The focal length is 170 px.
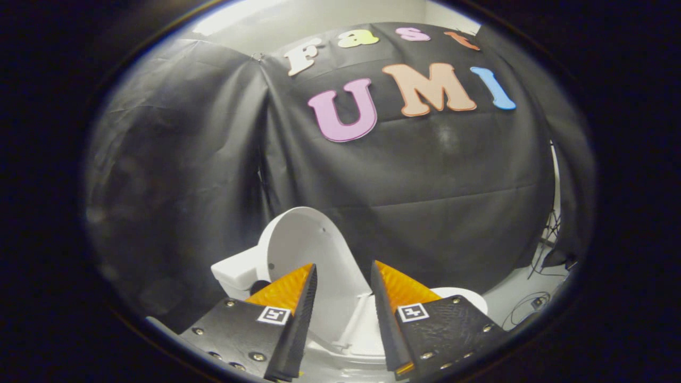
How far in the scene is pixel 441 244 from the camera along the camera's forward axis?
2.014 feet

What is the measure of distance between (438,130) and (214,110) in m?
0.996

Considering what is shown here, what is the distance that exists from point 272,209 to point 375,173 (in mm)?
518

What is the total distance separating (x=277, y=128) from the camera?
0.808m

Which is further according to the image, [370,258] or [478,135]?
[370,258]

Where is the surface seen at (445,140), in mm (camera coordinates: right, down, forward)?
(380, -256, 556)

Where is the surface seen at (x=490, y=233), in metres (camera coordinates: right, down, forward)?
(0.600, 0.165, 0.527)

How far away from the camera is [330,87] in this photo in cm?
68.5

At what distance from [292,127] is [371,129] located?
404mm

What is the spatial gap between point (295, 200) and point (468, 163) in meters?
0.788

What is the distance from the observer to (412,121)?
1.933 feet

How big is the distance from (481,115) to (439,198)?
456 mm

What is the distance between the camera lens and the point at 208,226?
1.786 feet

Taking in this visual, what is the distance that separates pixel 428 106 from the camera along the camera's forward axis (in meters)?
0.553

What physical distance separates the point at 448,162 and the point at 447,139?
10.6 cm

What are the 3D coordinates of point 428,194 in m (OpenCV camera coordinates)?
(0.316, -0.016, 0.614)

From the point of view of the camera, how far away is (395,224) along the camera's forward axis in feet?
2.224

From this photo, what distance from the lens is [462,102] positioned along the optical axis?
1.608ft

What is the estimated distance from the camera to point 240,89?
63.3cm

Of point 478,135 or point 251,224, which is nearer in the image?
point 478,135
